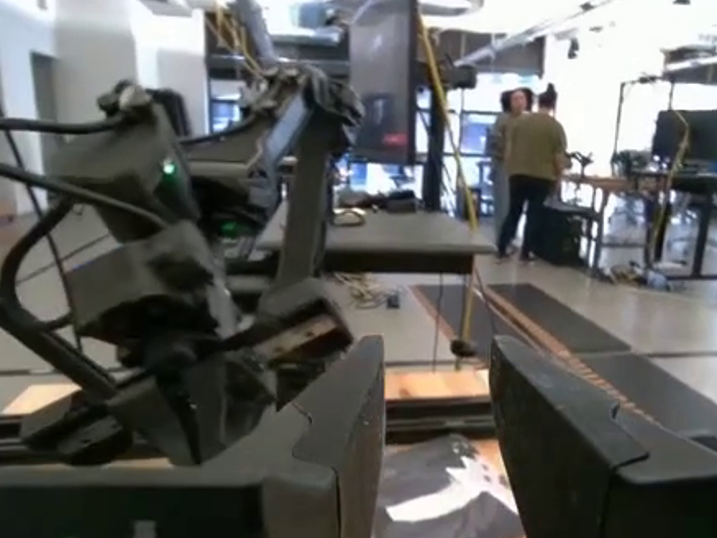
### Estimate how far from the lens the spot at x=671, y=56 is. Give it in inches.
about 178.4 inches

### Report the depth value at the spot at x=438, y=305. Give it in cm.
about 339.5 centimetres

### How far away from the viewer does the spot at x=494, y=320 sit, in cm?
about 327.5 centimetres

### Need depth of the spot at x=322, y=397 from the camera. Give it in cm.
about 7.7 centimetres

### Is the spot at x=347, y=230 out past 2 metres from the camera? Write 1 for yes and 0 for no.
0

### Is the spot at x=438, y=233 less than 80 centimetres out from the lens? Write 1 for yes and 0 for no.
0

